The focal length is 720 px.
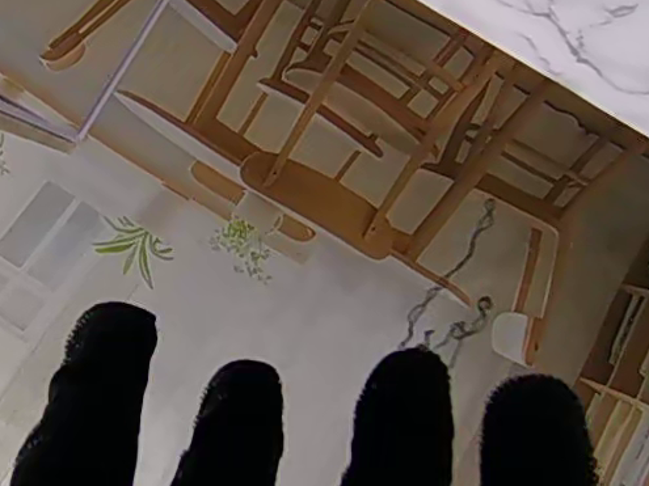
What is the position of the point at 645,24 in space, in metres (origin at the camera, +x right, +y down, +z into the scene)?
(0.130, -0.091, 0.335)

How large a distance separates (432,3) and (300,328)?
35.9 centimetres

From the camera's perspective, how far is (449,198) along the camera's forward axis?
0.787 m

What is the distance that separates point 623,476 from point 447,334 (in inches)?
8.47

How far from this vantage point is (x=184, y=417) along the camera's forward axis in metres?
0.649

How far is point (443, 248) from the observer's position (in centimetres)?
77.2

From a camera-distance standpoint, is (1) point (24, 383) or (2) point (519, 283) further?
(2) point (519, 283)

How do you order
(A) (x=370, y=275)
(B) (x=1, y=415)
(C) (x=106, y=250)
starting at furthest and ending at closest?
(A) (x=370, y=275) > (C) (x=106, y=250) > (B) (x=1, y=415)

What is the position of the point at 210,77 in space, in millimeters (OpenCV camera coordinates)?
(-125, -178, 767)

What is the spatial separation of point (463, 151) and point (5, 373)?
0.518 meters

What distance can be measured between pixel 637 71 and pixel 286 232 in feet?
1.348

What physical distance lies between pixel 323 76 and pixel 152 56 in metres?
0.184

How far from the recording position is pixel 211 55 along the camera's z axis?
77.1cm

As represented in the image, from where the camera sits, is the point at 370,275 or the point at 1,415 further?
the point at 370,275

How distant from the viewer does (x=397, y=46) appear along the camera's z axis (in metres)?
0.796

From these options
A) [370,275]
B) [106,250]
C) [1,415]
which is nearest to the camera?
[1,415]

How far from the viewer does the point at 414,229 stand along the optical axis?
770mm

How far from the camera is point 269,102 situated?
0.774 metres

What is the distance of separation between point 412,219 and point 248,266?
0.179 metres

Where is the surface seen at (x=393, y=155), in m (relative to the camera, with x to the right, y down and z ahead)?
(0.067, -0.092, 0.790)

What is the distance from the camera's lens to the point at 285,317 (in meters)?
0.702

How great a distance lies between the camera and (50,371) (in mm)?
634
